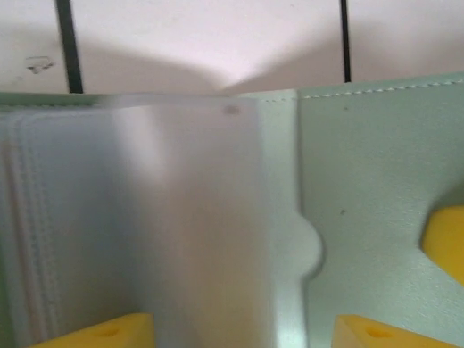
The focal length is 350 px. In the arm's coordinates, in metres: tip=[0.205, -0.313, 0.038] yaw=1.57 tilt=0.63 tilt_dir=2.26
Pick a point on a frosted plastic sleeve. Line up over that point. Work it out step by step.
Frosted plastic sleeve: pixel (196, 254)
Going straight down, the gripper lands at: (235, 324)
Offset right in the picture ≈ -0.011 m
Offset up in the picture ≈ 0.021 m
Picture right, in the arm's axes = (cos(yaw), sin(yaw)) = (cos(1.57), sin(1.57)) = (0.001, 1.000)
Picture up, in the arm's axes = (-sin(yaw), cos(yaw)) = (-1.000, 0.001)
Move = offset right × picture right + offset up × picture up = -0.011 × (0.001, 1.000) + 0.021 × (-1.000, 0.001) = (-0.021, -0.011) m
Target = tip + move = (0.205, -0.313) + (-0.021, -0.011) = (0.184, -0.324) m
Length of the move = √((-0.021)² + (-0.011)²) = 0.024 m
Lined up before the move (within 0.02 m)? 0.024 ≥ 0.02, so no
